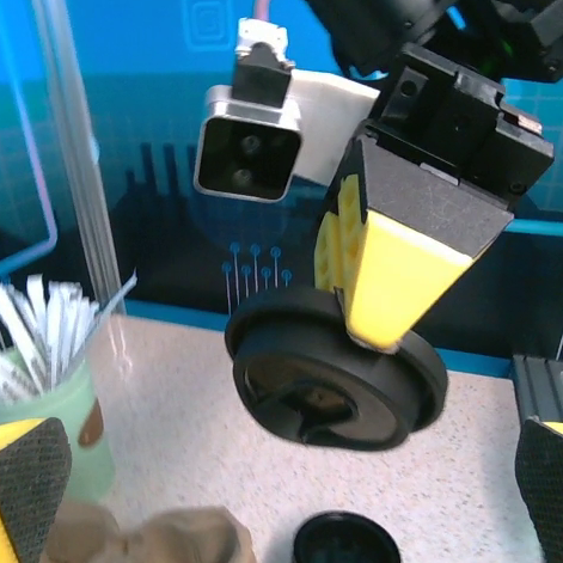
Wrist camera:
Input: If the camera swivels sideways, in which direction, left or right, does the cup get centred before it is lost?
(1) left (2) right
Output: 1
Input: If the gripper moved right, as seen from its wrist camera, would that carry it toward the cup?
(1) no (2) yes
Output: 1
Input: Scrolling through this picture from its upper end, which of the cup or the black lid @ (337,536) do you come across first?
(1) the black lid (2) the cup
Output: 2
